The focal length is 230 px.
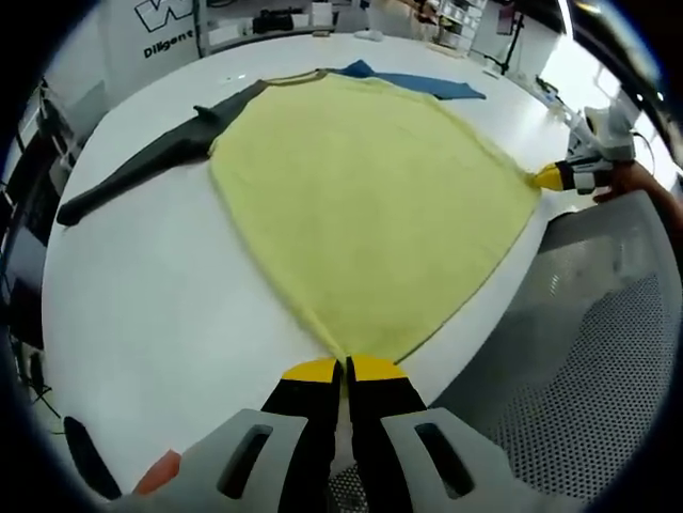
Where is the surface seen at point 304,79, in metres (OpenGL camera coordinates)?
(-0.070, 0.294, -0.289)

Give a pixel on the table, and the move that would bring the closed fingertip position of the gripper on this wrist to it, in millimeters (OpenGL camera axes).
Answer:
[159, 310], offset (-134, 11, 5)

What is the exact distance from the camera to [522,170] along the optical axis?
0.783ft

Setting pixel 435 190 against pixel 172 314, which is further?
pixel 435 190

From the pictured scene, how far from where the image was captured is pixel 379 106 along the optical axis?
25.8 centimetres

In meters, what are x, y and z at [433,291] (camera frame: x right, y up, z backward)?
(0.060, -0.024, -0.146)

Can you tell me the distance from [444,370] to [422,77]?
0.565 metres

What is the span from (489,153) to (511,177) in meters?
0.047

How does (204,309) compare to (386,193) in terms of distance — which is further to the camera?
(386,193)

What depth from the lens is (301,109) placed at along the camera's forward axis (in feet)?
0.776

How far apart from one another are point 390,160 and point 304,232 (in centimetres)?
11.3

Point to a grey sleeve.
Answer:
(133, 171)

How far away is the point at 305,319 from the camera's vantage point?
0.432ft

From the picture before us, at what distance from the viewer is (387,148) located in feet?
0.699

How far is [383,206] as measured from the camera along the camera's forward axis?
0.573 feet

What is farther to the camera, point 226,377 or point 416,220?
point 416,220

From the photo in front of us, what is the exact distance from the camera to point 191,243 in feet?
0.482

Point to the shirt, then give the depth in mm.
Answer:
(363, 203), 174 mm

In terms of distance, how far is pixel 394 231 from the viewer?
0.539 feet

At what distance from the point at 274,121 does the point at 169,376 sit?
10.55 inches
